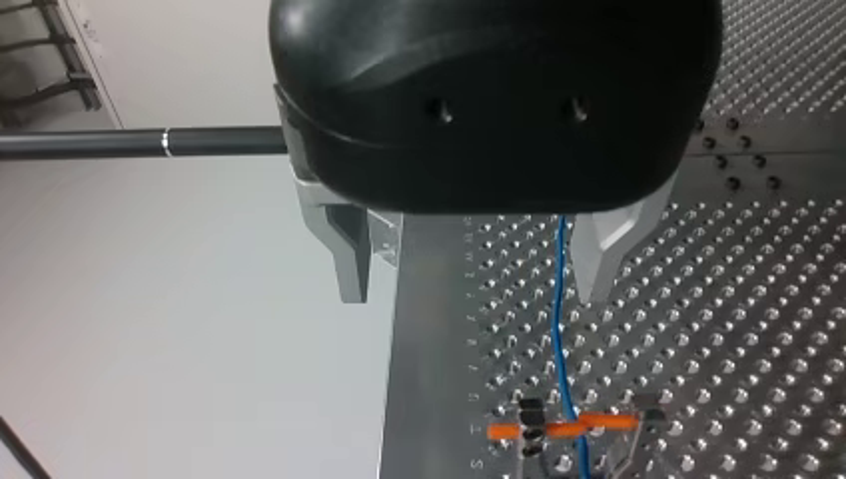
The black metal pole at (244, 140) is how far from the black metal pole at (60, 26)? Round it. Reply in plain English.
The black metal pole at (244, 140) lies at a distance from the black metal pole at (60, 26) of about 1.66 m.
